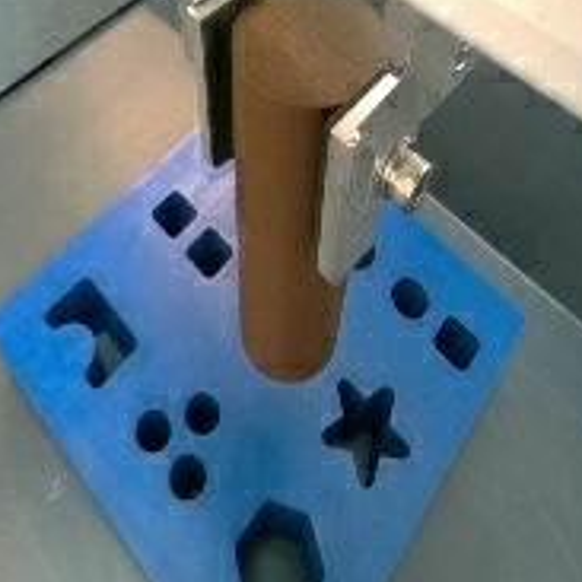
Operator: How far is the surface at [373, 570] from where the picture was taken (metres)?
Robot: 0.240
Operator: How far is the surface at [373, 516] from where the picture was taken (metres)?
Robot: 0.250
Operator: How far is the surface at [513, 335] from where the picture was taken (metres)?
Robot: 0.303
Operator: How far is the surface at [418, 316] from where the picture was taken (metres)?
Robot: 0.318
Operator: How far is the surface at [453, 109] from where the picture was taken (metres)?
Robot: 0.368
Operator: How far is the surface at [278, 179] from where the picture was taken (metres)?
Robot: 0.127
